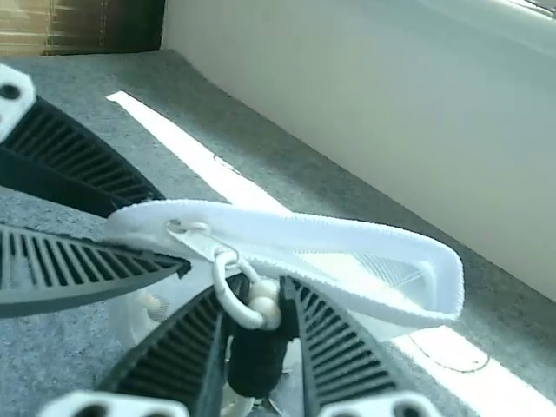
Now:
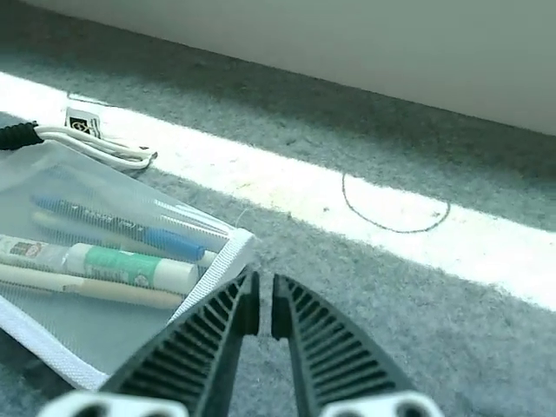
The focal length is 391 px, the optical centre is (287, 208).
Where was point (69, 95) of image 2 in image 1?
[215, 157]
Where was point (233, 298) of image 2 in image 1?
on the gripper
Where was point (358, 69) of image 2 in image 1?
[442, 213]
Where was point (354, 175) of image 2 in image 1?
[414, 301]
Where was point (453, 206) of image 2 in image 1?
[492, 360]
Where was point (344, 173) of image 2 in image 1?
[406, 295]
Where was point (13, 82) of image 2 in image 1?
[178, 133]
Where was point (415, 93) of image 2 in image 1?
[485, 250]
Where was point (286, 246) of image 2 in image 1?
hidden
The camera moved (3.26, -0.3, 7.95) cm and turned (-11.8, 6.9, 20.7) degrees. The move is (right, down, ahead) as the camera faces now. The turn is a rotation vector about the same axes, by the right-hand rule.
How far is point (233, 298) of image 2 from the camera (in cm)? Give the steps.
Same point in image 1: it moves with the camera, so can't triangulate
Depth ≈ 11.9 cm
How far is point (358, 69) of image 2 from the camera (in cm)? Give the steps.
Same point in image 1: (442, 213)
Lens distortion: small
Without the rotation = (442, 213) rotated by (11.8, -6.9, -20.7) degrees = (372, 88)
Parallax in y = 88 − 69 = 19 px
Pixels from centre = 88 − 208 = -120 px
Depth = (focal length × move down − pixels from centre × move ahead) / parallax = (391 × (-0.3) − (-120) × 7.95) / 19 = (-117.3 − (-954)) / 19 = 836.7 / 19 = 44.0 cm
